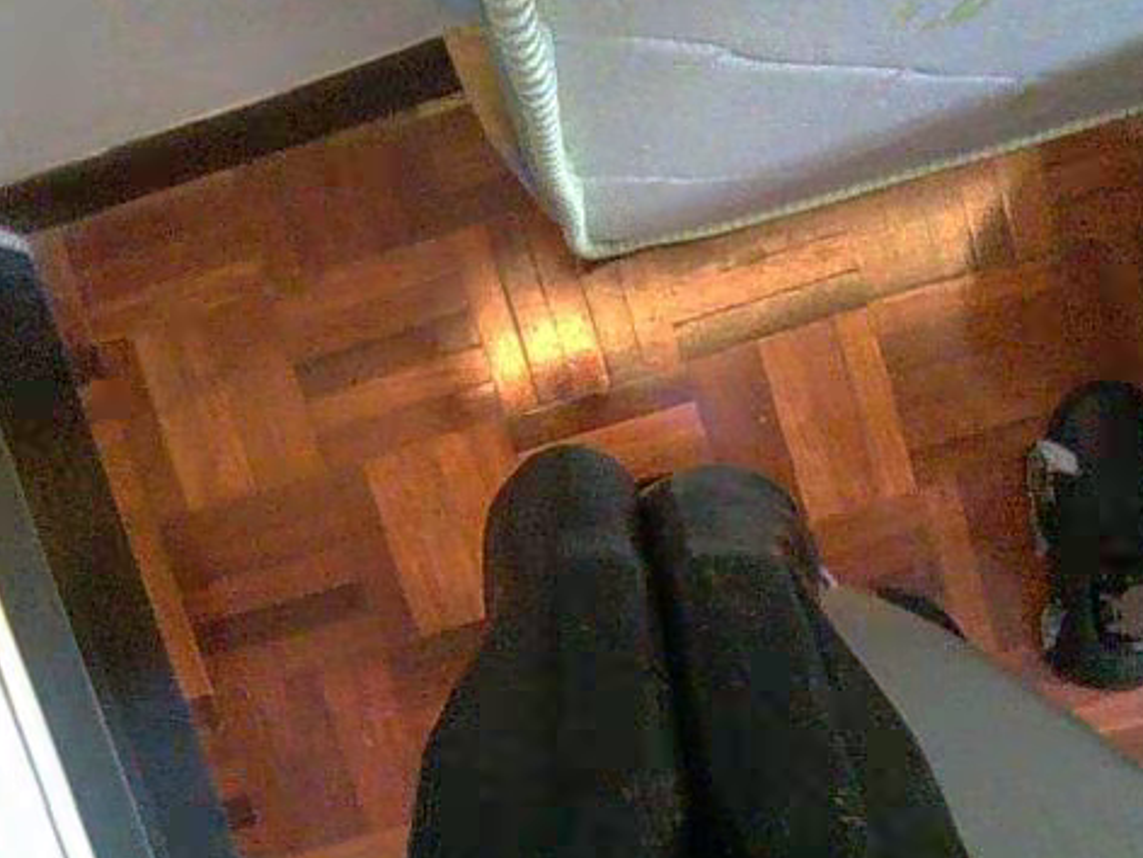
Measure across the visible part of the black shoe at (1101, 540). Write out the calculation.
Actual span: about 19.6 cm
Edge pixels: (1088, 386), (1114, 688)
Span in pixels = sqrt((1114 - 1088)^2 + (688 - 386)^2) = 303 px
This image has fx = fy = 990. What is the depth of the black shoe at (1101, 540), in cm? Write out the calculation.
Depth = focal length * actual span / span in pixels = 990 * 19.6 / 303 = 64.0 cm
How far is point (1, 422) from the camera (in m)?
0.582
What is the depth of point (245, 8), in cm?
44.6
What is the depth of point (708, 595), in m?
0.069
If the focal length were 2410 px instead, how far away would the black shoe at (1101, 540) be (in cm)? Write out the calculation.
Depth = focal length * actual span / span in pixels = 2410 * 19.6 / 303 = 155.9 cm
